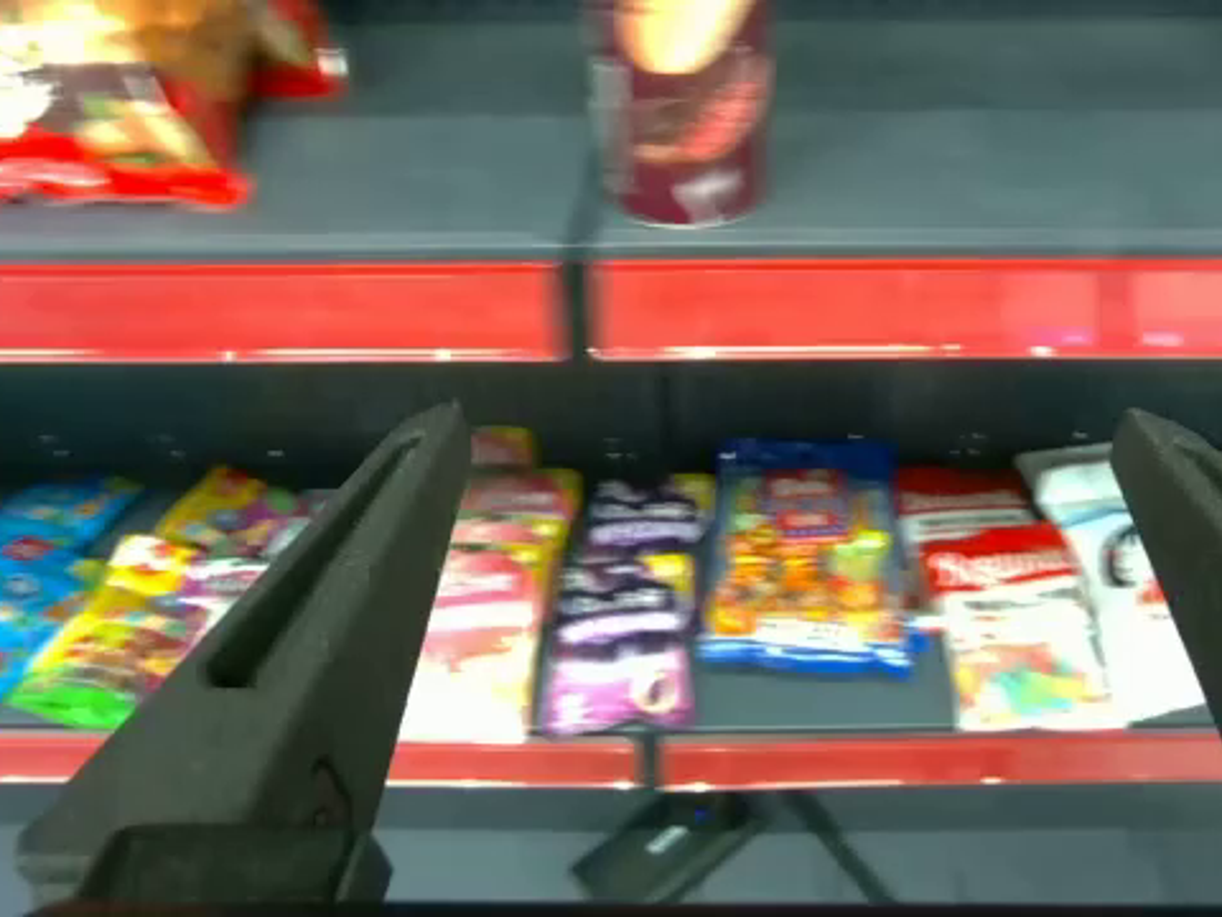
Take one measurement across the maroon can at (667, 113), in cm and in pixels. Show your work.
Real size ≈ 6.6 cm
Edge pixels: (599, 113), (767, 113)
Apparent size = 767 - 599 = 168 px
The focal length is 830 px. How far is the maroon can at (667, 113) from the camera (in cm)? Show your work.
Depth = focal length · real size / apparent size = 830 · 6.6 / 168 = 32.6 cm
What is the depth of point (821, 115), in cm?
43.2
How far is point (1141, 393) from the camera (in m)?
0.79
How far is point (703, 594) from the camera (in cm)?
69.9
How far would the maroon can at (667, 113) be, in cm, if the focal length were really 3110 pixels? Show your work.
Depth = focal length · real size / apparent size = 3110 · 6.6 / 168 = 122.2 cm
